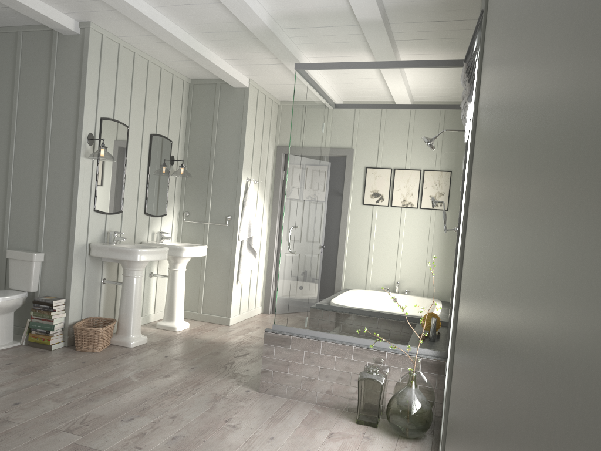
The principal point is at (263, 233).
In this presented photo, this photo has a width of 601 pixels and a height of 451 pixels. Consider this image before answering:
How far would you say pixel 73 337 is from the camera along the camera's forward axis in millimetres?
4527

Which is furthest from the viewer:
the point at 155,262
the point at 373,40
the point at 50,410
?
the point at 155,262

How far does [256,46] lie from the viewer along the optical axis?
465 centimetres

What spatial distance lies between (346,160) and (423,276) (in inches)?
36.5

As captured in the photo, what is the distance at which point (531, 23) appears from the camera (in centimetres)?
37

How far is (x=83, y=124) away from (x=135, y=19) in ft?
3.32

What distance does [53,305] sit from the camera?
431 centimetres

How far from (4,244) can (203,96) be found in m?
2.69

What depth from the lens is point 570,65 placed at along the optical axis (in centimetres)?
21

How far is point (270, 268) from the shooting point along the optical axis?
267 inches

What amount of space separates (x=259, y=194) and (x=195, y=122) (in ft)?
3.75

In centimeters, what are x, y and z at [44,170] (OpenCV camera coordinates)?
(-193, -55, 456)

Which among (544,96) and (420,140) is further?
(420,140)

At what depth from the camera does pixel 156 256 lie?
4.67m

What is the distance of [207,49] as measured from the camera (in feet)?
15.8

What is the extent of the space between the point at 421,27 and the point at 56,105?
309 centimetres

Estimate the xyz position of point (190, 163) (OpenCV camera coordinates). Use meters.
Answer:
(-0.86, -0.82, 6.06)

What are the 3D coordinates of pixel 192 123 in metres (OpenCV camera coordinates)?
(-0.84, -1.28, 6.05)

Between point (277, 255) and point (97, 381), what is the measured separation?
138 inches

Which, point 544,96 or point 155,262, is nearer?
point 544,96

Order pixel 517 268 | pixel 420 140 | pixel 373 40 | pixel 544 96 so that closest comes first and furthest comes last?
pixel 544 96, pixel 517 268, pixel 420 140, pixel 373 40

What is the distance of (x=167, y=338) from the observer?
507 cm

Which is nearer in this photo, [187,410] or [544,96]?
[544,96]
